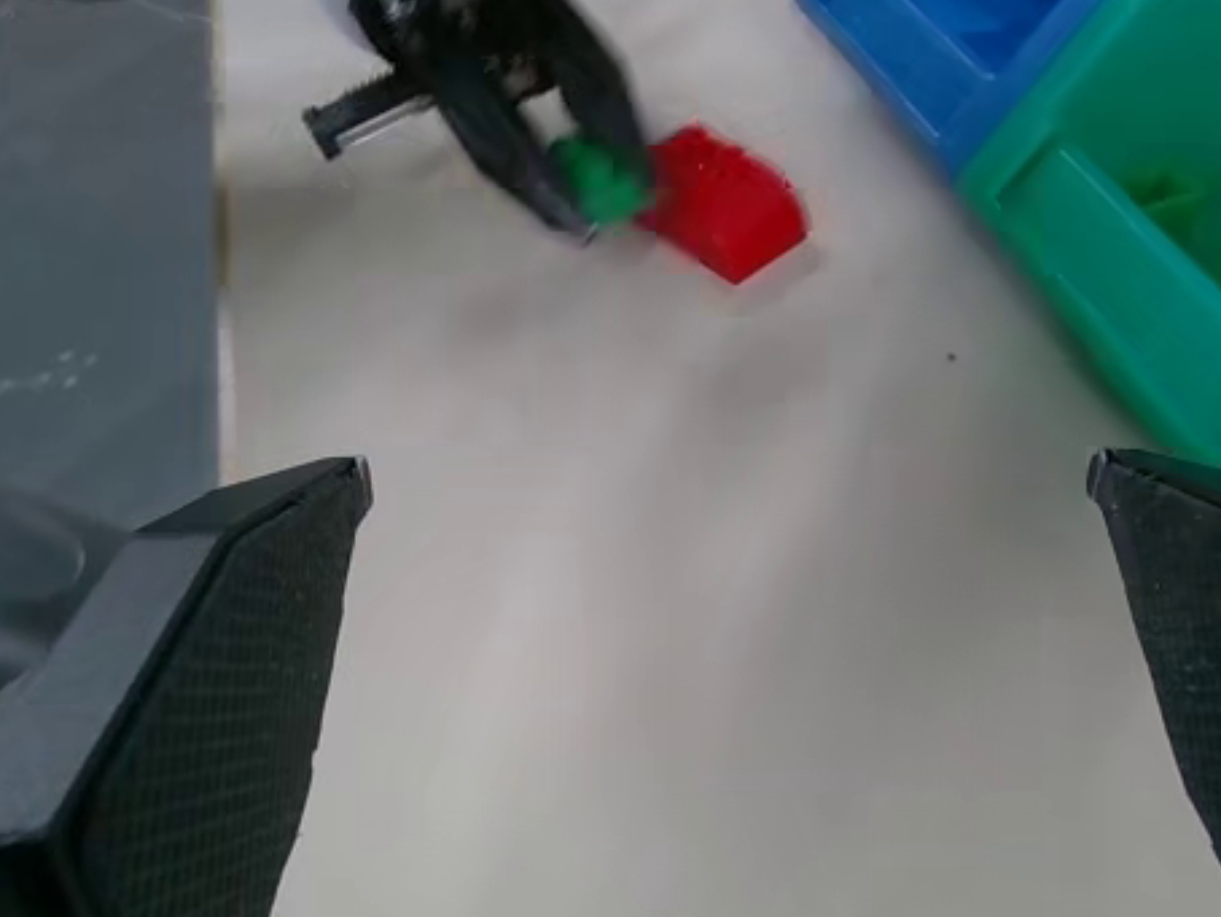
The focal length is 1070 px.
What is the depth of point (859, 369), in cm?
27.9
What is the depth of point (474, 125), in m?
0.27
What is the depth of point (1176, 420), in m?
0.22
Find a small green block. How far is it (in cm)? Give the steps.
Position in the image: (606, 194)
Edges: (551, 148), (633, 213)
Apparent size = √((633 − 551)² + (213 − 148)²) = 105 px
True size ≈ 2.8 cm
Depth = focal length × true size / apparent size = 1070 × 2.8 / 105 = 28.5 cm
